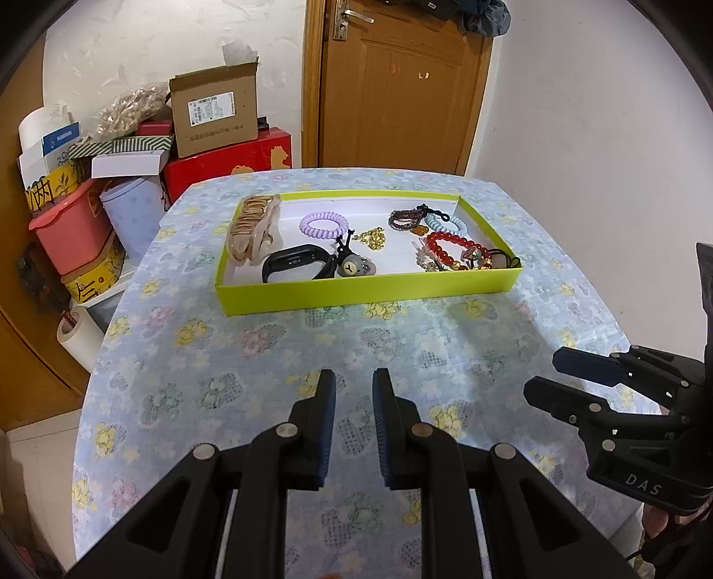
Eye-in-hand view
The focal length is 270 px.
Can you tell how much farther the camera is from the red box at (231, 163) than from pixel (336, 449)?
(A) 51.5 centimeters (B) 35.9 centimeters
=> (A) 51.5 centimeters
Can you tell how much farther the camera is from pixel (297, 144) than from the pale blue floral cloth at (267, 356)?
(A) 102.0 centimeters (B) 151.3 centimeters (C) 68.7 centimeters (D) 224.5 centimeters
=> (C) 68.7 centimeters
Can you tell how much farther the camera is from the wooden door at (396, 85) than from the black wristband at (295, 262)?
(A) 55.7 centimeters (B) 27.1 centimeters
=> (A) 55.7 centimeters
